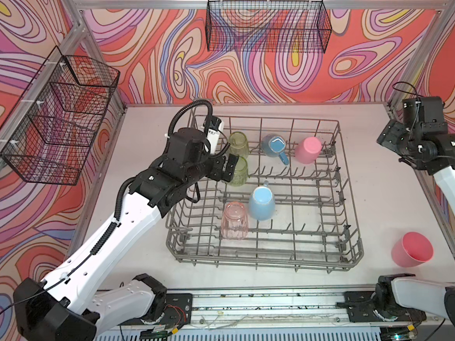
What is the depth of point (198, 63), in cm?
112.4
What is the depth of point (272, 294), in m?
0.779
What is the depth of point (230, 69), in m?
1.154
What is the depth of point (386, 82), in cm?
121.3
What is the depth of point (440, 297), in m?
0.498
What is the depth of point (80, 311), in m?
0.407
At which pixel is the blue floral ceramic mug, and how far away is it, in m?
(272, 145), 0.898 m
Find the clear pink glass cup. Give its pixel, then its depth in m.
(235, 218), 0.784 m
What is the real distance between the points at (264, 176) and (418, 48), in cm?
75.8
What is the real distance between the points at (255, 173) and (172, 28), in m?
0.591
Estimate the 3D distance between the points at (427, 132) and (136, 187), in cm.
54.1
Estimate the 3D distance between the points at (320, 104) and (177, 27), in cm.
67.6
